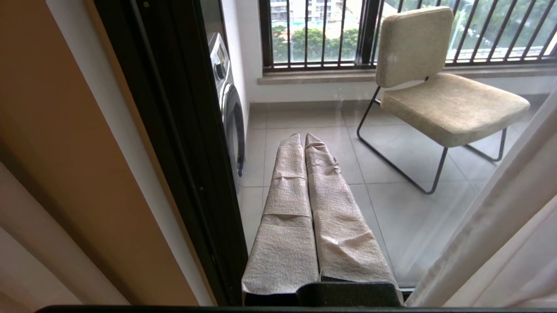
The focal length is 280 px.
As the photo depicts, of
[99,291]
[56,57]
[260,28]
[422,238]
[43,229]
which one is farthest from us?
[260,28]

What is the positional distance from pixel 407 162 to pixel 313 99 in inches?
33.23

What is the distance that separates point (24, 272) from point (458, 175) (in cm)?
191.4

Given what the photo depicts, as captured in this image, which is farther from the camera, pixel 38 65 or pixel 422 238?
pixel 422 238

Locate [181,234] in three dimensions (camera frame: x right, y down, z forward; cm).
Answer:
(-23.2, 16.6, 67.2)

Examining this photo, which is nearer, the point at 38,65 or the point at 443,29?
the point at 38,65

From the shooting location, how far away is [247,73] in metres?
2.058

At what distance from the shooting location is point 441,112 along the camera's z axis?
145.7 cm

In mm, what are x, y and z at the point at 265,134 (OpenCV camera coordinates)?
(-99, -204, 2004)

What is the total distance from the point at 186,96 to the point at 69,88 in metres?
0.176

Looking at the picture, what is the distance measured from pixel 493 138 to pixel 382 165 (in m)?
0.824

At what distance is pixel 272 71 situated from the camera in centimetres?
215.4

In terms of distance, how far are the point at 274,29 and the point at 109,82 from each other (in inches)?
70.79

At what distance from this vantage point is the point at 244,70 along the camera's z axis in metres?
2.041

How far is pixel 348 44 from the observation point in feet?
6.816

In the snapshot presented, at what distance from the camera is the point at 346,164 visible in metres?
1.765

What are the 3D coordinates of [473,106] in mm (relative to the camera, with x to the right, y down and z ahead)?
(1038, -309, 1504)

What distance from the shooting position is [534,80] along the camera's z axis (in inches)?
83.42

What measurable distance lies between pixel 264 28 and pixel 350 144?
1001 mm

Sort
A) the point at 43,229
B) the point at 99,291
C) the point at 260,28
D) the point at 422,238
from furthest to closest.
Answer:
the point at 260,28
the point at 422,238
the point at 99,291
the point at 43,229

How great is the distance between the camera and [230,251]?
877 mm

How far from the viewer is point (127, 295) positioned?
0.736m

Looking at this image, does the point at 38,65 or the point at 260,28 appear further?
the point at 260,28
